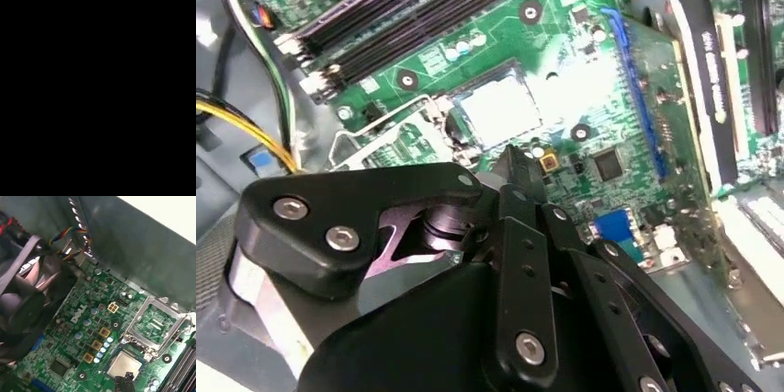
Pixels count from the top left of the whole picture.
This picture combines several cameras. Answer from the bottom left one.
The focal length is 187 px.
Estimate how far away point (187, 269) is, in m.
0.12
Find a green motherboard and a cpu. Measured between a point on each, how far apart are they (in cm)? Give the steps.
Green motherboard: at (70, 337), depth ≈ 23.1 cm
Cpu: at (125, 365), depth ≈ 22.2 cm
Gap in the image plane ≈ 7.5 cm
Depth gap = 23.1 − 22.2 = 0.9 cm
Straight-line distance = √(gap in the image plane² + depth gap²) = √(7.5² + 0.9²) = 7.6 cm
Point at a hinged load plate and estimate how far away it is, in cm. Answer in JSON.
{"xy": [155, 321], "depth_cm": 23.0}
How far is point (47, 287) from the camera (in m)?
0.15
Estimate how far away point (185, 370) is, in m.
0.22
